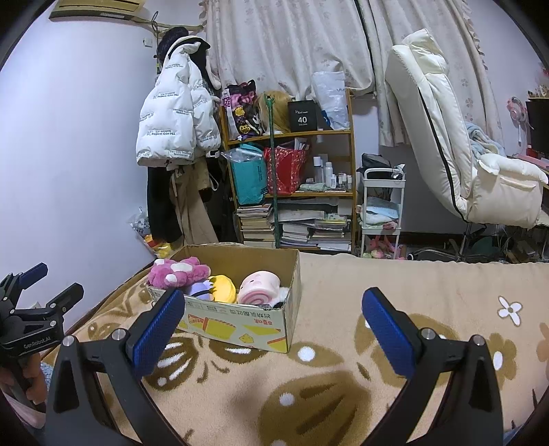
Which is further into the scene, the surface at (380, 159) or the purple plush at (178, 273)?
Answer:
The surface at (380, 159)
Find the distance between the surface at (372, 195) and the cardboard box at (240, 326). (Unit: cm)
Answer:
Around 103.4 centimeters
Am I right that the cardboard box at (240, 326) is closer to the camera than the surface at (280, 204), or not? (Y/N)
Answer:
Y
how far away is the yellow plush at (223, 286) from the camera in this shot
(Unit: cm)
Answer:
Around 37.8 centimeters
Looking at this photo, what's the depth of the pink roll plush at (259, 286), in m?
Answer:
Around 0.347 meters
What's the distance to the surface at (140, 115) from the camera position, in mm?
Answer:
Around 769 millimeters
